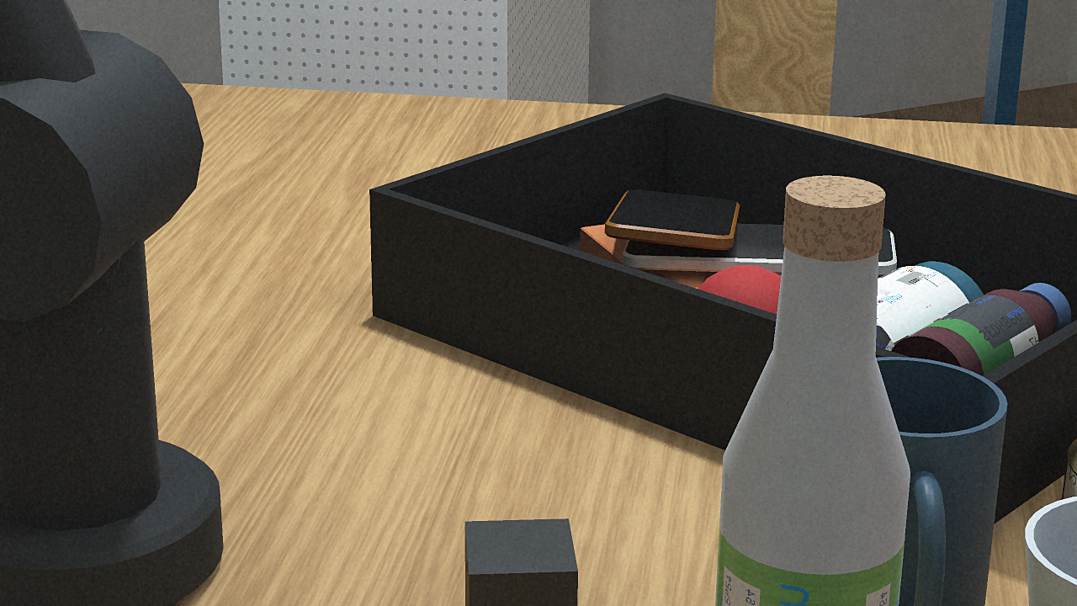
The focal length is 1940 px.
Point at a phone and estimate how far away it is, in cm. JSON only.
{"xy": [674, 220], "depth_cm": 108.8}
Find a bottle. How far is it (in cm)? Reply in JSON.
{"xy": [819, 424], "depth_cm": 59.6}
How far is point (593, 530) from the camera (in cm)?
86.6
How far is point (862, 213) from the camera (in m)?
0.58
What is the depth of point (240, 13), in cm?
218.0
